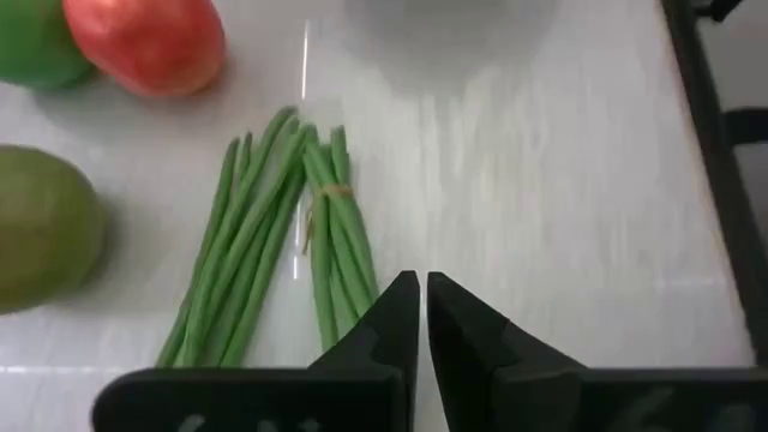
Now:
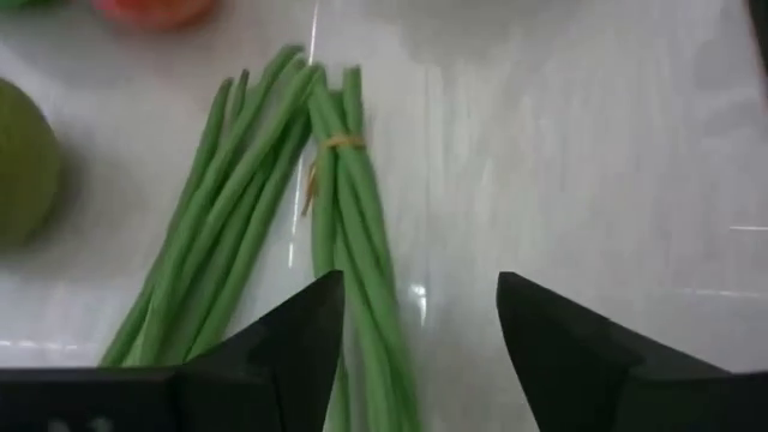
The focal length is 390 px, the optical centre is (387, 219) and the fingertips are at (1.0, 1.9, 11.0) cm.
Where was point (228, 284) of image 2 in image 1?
[245, 313]
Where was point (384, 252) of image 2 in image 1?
[371, 281]
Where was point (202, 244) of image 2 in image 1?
[222, 282]
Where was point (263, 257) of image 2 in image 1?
[272, 290]
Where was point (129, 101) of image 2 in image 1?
[154, 159]
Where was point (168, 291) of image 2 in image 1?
[200, 319]
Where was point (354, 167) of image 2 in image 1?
[343, 211]
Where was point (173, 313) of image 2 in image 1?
[203, 339]
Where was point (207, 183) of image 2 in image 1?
[222, 233]
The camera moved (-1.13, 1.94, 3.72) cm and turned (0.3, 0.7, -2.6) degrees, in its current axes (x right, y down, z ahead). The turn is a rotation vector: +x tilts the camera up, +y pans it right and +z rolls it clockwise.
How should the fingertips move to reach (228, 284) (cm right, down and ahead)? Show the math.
In image 1: (245, 313)
Lens distortion: small
With the camera's turn undone = (245, 313) rotated by (-0.3, -0.7, 2.6) degrees = (235, 309)
Disparity in y = 309 - 284 = 25 px
Pixels from centre = 309 - 219 = 90 px
Depth = (focal length * move down - pixels from centre * move ahead) / disparity = (390 * 1.94 - 90 * 3.72) / 25 = (756.6 - 334.8) / 25 = 421.8 / 25 = 16.9 cm
Right of the camera = (x - centre x) * depth / focal length = (228 - 387) * 16.9 / 390 = -6.9 cm
Down from the camera = (y - centre y) * depth / focal length = (284 - 219) * 16.9 / 390 = 2.8 cm
Offset = (right, down, depth) - fingertips = (-6.9, 2.8, 16.9) - (1.0, 1.9, 11.0) = (-7.9, 0.9, 5.9) cm
Is that point where the fingertips would close? no
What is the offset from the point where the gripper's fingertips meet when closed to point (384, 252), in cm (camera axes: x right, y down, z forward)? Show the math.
In image 1: (371, 281)
Lens distortion: small
With the camera's turn undone = (371, 281) rotated by (-0.3, -0.7, 2.6) degrees = (363, 282)
Disparity in y = 282 - 252 = 30 px
Pixels from centre = 282 - 219 = 63 px
Depth = (focal length * move down - pixels from centre * move ahead) / disparity = (390 * 1.94 - 63 * 3.72) / 30 = (756.6 - 234.36) / 30 = 522.24 / 30 = 17.4 cm
Right of the camera = (x - centre x) * depth / focal length = (384 - 387) * 17.4 / 390 = -0.1 cm
Down from the camera = (y - centre y) * depth / focal length = (252 - 219) * 17.4 / 390 = 1.5 cm
Offset = (right, down, depth) - fingertips = (-0.1, 1.5, 17.4) - (1.0, 1.9, 11.0) = (-1.1, -0.4, 6.4) cm
Is that point where the fingertips would close? no
